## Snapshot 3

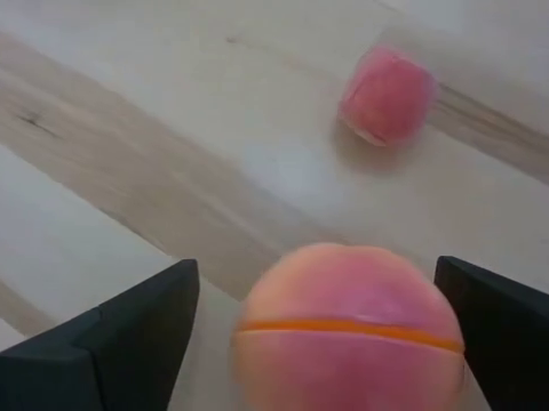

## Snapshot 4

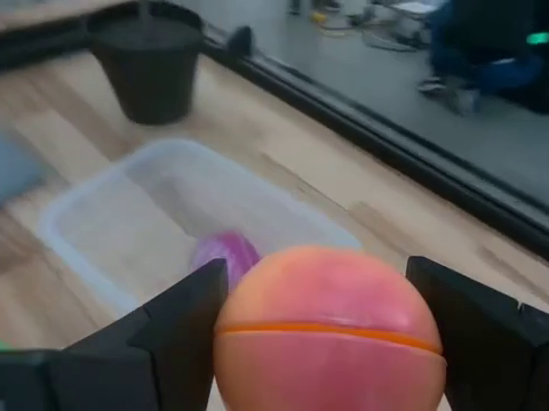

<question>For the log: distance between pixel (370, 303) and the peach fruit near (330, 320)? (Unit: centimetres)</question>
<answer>0.9</answer>
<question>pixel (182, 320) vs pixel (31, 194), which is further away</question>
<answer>pixel (31, 194)</answer>
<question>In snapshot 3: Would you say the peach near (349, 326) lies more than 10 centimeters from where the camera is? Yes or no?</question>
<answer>No.</answer>
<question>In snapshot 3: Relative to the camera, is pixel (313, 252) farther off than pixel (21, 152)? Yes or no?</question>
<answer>No.</answer>
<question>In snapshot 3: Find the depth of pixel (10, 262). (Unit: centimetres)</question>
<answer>12.4</answer>
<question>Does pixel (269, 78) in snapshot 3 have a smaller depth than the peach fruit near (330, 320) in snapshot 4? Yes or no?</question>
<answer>No.</answer>
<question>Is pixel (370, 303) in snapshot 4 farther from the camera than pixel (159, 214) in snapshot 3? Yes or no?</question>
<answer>No.</answer>
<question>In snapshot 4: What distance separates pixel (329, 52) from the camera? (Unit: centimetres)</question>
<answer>267.2</answer>
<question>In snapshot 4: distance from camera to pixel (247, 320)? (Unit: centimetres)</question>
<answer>7.6</answer>
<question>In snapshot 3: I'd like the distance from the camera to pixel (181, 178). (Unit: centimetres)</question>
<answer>13.2</answer>
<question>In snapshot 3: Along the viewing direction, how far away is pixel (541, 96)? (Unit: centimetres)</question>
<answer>14.0</answer>
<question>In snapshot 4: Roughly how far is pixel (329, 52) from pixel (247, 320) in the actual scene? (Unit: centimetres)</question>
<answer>285.7</answer>
